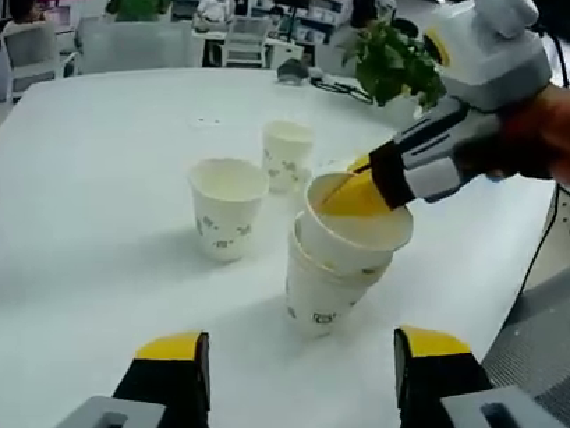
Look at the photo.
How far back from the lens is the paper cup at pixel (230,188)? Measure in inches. It's 11.1 in away.
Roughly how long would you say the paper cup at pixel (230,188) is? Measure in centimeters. It's about 9.9 cm long.
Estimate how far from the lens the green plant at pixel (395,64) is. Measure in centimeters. I'd say 75.4 cm.
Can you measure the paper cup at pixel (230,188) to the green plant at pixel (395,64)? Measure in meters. Close to 0.692 m.
